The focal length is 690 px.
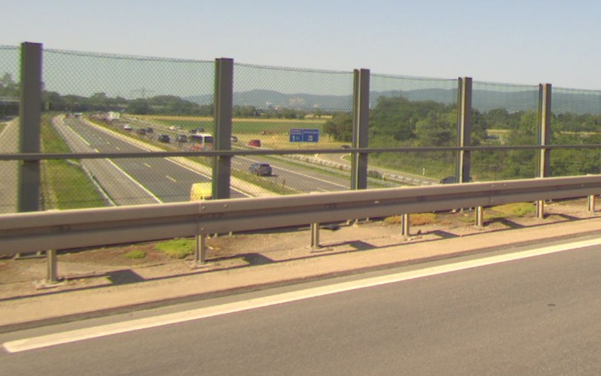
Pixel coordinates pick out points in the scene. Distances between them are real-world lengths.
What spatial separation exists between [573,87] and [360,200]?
6.21 meters

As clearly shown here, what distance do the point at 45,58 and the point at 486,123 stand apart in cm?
635

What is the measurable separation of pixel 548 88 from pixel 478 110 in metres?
1.64

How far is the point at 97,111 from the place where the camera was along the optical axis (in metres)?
7.55

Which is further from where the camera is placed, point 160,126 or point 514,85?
point 514,85

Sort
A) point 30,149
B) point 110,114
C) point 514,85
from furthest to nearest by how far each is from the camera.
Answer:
point 514,85, point 110,114, point 30,149

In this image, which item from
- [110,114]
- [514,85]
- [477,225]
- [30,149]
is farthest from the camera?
[514,85]

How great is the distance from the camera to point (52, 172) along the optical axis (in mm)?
7355

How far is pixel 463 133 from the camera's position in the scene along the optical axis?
408 inches

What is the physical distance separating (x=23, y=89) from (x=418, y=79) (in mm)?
5137

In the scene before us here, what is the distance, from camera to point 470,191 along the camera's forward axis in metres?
8.56

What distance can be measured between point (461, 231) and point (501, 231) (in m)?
0.55

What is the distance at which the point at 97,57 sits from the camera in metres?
7.50

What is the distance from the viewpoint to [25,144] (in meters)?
7.09

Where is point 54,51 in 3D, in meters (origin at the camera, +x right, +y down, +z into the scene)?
(-2.41, -1.32, 7.26)

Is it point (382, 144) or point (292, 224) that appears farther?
point (382, 144)

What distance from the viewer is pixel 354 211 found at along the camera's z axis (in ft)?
24.9

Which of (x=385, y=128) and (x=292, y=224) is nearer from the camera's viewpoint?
(x=292, y=224)

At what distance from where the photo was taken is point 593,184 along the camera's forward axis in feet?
32.7

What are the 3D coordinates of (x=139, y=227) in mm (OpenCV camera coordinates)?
(-1371, 321, 6394)

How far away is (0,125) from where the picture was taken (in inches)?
280

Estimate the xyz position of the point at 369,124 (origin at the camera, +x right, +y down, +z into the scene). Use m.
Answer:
(0.94, -0.81, 9.22)

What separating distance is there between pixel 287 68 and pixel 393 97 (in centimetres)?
172
